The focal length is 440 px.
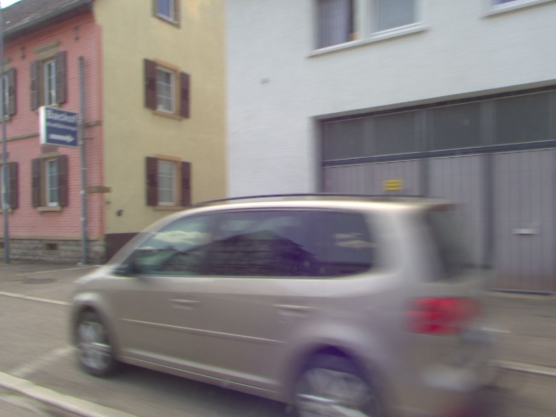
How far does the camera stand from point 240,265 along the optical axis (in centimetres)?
365

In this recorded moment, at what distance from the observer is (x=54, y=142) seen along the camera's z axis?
501 inches

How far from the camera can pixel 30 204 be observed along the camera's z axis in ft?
50.2

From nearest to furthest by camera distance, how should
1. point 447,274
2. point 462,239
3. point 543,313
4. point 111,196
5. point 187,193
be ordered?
point 447,274 → point 462,239 → point 543,313 → point 111,196 → point 187,193

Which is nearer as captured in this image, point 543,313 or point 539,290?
point 543,313

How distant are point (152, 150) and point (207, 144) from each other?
8.85 feet

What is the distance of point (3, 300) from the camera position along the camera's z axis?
8.57 metres

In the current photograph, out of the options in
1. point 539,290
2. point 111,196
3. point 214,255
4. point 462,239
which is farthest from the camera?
point 111,196

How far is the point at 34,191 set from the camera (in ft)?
49.5

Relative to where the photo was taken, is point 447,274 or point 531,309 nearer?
point 447,274

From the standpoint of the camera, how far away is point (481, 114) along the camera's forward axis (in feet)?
25.5

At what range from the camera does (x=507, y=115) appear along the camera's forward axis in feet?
24.8

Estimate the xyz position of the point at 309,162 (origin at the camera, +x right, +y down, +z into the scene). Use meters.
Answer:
(0.67, -0.92, 9.28)

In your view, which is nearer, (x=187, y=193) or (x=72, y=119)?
(x=72, y=119)

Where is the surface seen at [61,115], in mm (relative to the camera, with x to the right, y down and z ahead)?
(-6133, -2529, 12918)

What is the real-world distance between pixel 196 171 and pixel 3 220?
276 inches

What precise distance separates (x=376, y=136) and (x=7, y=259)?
12694 mm

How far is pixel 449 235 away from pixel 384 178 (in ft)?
19.1

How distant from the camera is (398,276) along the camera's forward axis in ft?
8.60

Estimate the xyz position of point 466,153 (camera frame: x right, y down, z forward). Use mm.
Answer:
(3367, -941, 7889)

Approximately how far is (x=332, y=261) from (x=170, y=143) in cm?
1335

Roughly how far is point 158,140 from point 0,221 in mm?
6647

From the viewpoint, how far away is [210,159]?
1720cm
